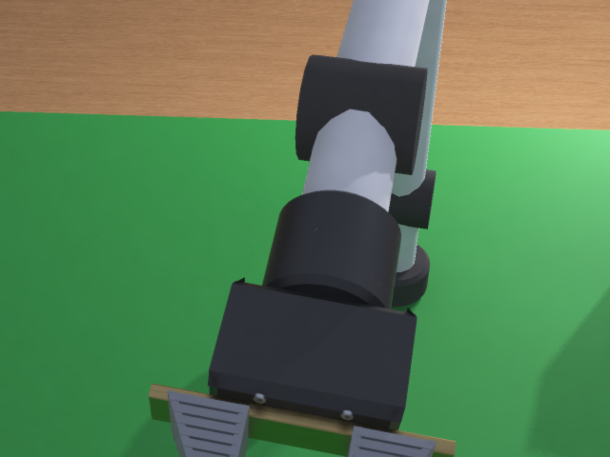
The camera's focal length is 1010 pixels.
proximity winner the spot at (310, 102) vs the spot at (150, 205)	The spot at (310, 102).
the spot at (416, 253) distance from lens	957 millimetres.
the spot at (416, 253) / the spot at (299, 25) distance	1868 millimetres.
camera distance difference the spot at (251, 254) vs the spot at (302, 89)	528 millimetres.
